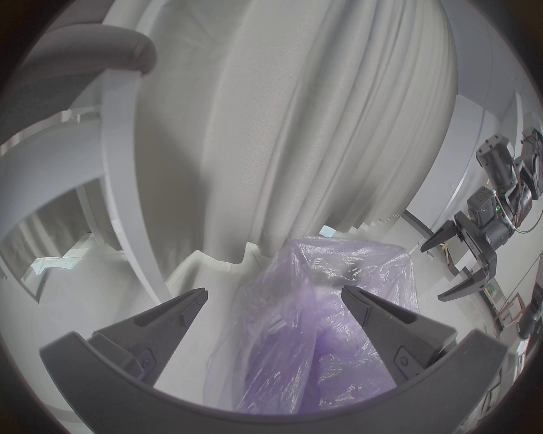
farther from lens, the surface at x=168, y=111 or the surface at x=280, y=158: The surface at x=280, y=158.
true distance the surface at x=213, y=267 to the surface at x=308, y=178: 377 millimetres.
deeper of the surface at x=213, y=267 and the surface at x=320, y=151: The surface at x=213, y=267.
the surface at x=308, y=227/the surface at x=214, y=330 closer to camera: The surface at x=214, y=330.
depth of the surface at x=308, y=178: 347 millimetres.
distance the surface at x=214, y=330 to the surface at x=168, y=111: 438 millimetres.
